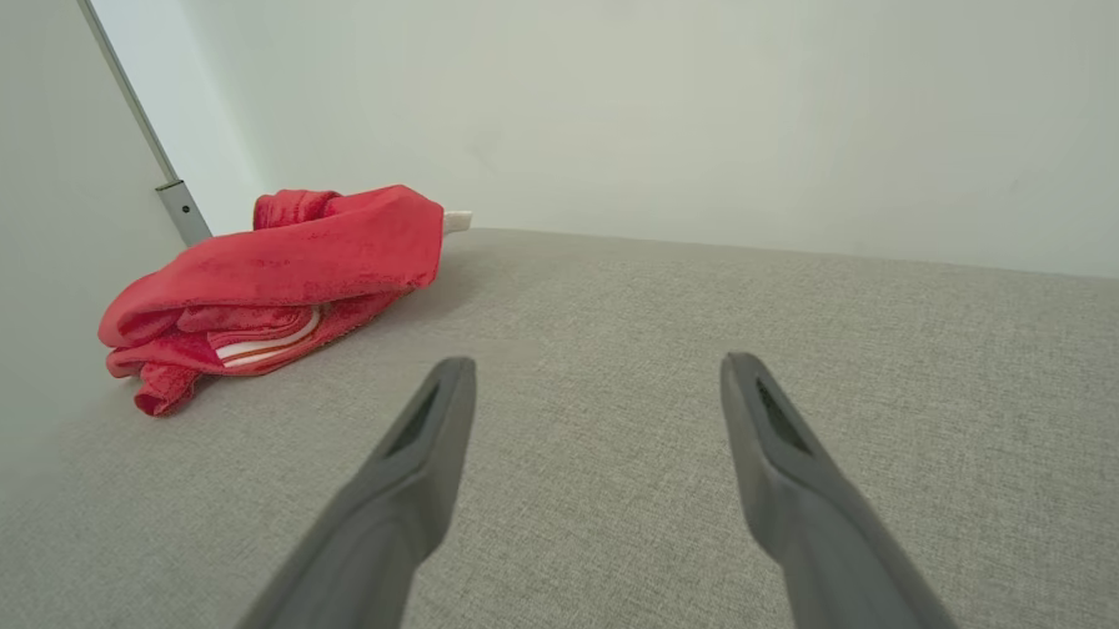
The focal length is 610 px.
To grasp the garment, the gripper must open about 8.1 cm.
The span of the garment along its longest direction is 24.1 cm.
